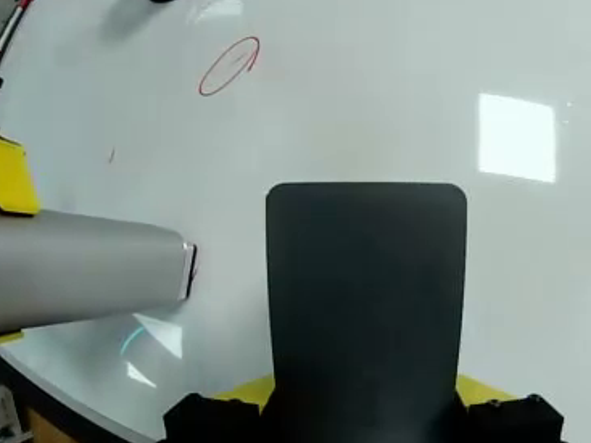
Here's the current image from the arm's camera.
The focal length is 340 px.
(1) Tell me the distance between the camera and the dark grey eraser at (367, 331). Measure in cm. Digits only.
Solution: 8.3
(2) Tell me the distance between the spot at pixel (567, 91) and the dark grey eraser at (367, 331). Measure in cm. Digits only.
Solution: 22.6
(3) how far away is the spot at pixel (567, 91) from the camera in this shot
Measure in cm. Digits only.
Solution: 16.9
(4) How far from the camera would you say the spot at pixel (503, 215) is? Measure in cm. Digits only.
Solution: 17.5
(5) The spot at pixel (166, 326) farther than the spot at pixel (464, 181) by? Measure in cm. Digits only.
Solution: 4.3
